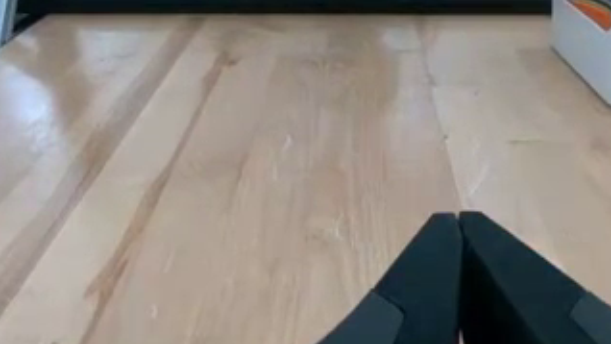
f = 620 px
[request] Which has the lower depth value, the spot at pixel column 229, row 150 or the spot at pixel column 291, row 293?
[reply] spot at pixel column 291, row 293
[request] Need the closer of the spot at pixel column 75, row 22 and the spot at pixel column 85, row 220 to the camera.
[reply] spot at pixel column 85, row 220
[request] From where the camera stands, is the spot at pixel column 446, row 200 or the spot at pixel column 446, row 329 closer?
[reply] spot at pixel column 446, row 329
[request] I'd like to know the distance between the spot at pixel column 446, row 329 and the spot at pixel column 85, row 220. Report lengths in millimetres. Number only.
[reply] 350
[request] Estimate the camera's range to the spot at pixel column 415, row 2. Report lengths in millimetres. Number only.
[reply] 703
[request] Give the 3D distance separating the spot at pixel column 415, row 2 and the spot at pixel column 291, row 293. Report lengths in millimetres. Number only.
[reply] 480
